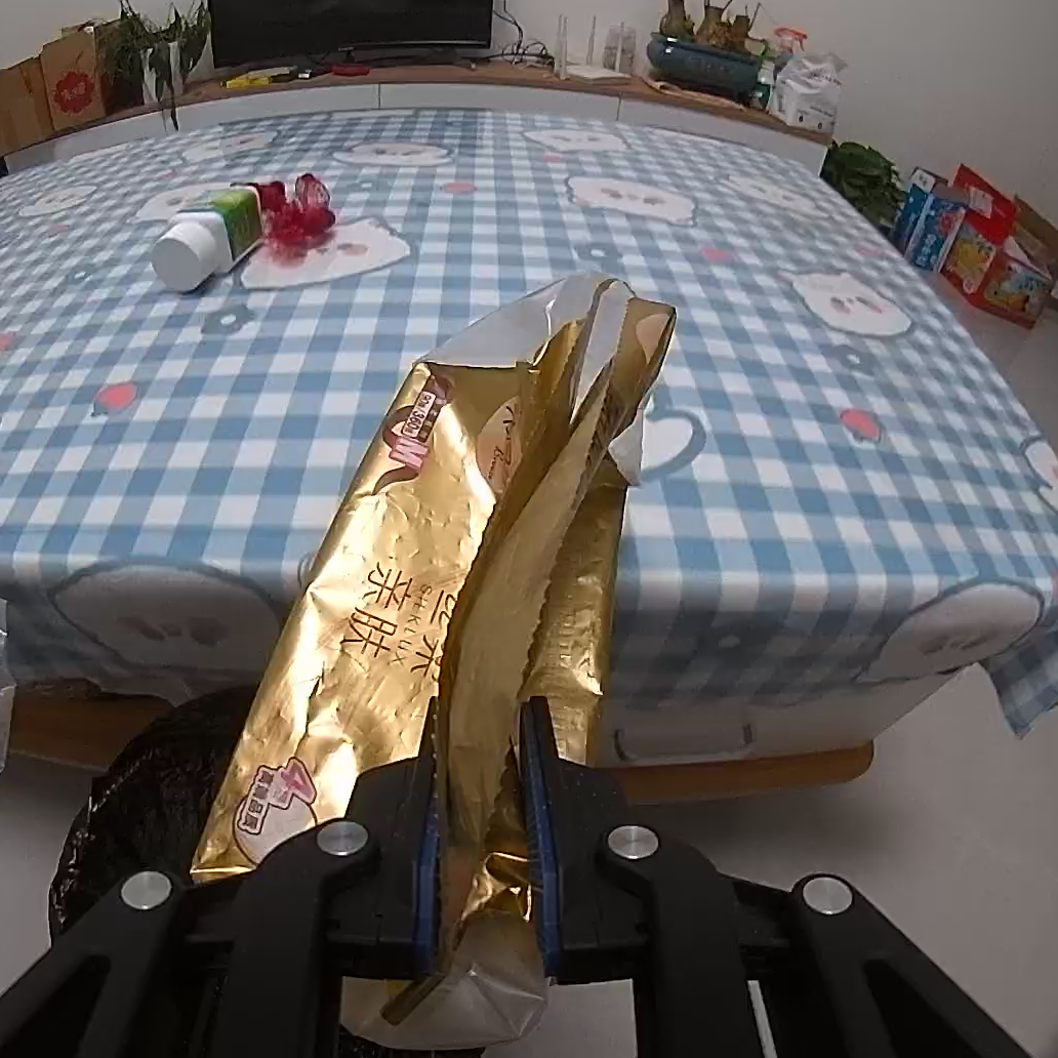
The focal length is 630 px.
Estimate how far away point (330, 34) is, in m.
1.131
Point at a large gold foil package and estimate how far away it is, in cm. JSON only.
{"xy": [412, 559], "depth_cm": 15.7}
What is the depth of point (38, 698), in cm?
45.6
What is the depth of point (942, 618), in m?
0.220
